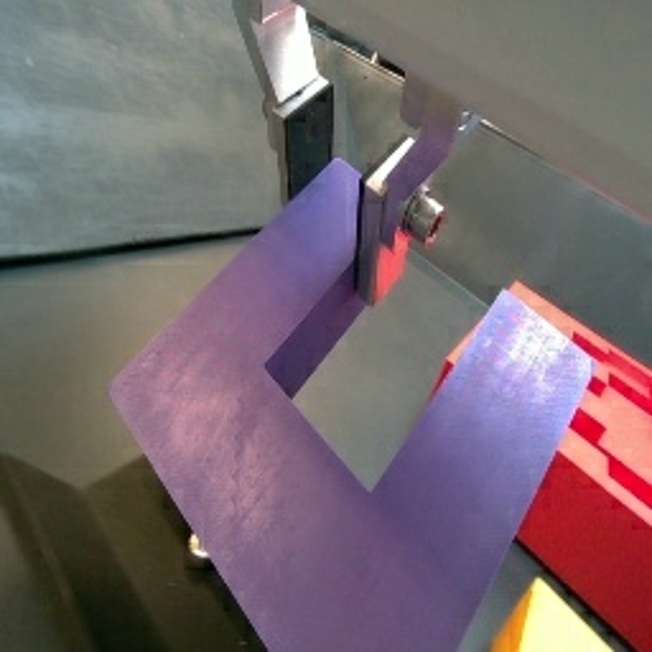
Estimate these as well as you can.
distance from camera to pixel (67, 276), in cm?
26.2 centimetres.

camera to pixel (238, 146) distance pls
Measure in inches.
16.0 inches.

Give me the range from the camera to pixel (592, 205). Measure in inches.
17.6 inches.

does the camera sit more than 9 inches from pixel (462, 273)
Yes.

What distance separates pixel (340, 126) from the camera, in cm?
57.0 centimetres.

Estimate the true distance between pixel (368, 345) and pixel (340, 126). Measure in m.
0.326 metres.

